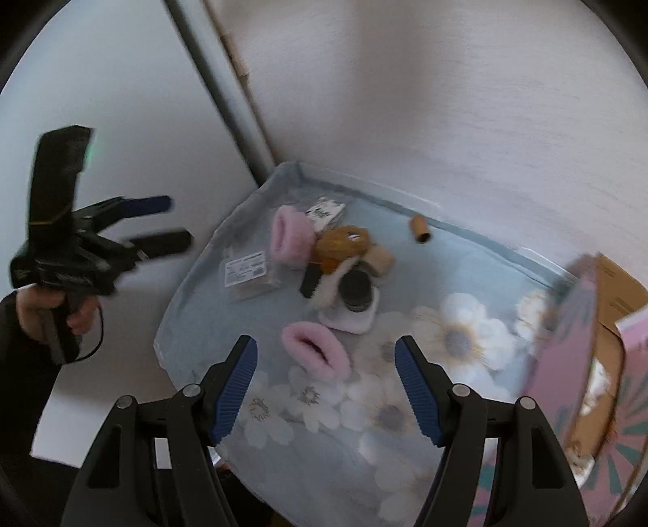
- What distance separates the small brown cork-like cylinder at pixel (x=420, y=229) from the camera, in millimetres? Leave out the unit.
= 298
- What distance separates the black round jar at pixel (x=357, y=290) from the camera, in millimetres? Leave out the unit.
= 250
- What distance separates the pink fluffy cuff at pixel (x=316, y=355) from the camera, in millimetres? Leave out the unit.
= 245
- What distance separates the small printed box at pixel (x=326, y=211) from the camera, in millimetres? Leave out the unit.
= 354
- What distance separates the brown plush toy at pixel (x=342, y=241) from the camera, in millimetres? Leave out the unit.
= 278
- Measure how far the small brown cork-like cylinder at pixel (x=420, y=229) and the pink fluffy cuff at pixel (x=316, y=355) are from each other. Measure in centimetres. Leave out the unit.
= 19.9
